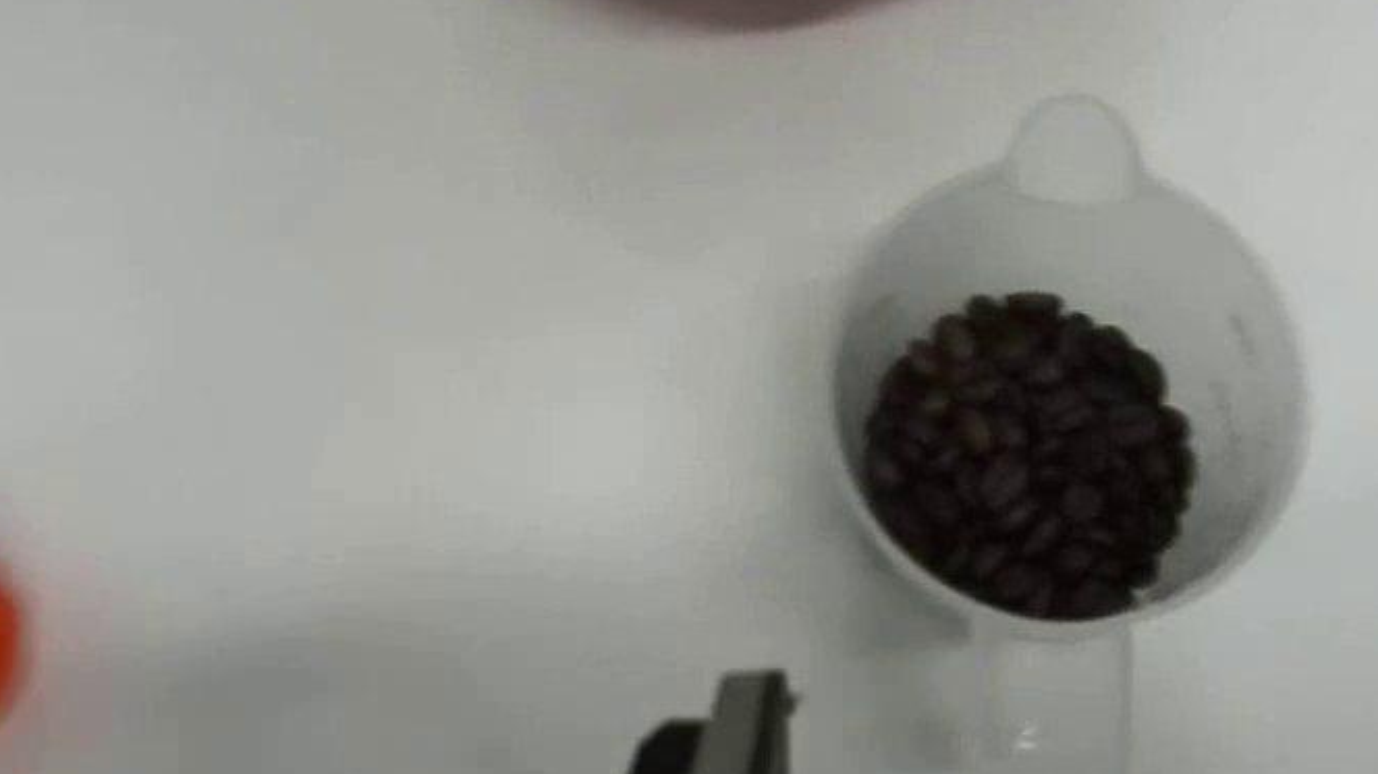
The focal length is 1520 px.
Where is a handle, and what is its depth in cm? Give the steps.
Location: (1051, 683)
Endpoints: (968, 747), (1127, 747)
Size in pixels = 1127 - 968 = 159 px
True size: about 3.6 cm
Depth = focal length * true size / size in pixels = 1520 * 3.6 / 159 = 34.4 cm
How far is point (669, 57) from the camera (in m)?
0.374
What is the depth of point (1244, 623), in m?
0.348
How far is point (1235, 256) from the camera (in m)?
0.293
